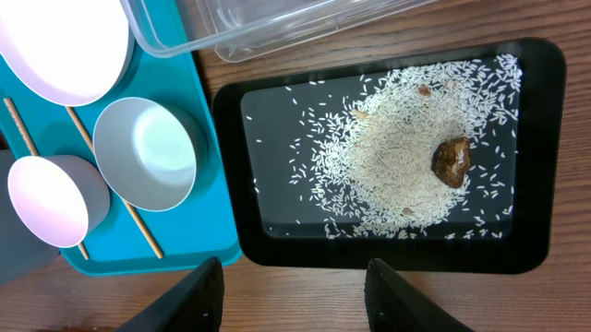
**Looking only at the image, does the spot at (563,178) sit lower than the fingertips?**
No.

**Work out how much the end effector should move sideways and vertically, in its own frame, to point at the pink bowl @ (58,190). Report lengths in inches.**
Left by 12.0in; down by 4.7in.

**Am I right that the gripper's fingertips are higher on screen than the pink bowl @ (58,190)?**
No.

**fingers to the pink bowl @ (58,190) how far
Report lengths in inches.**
16.5in.

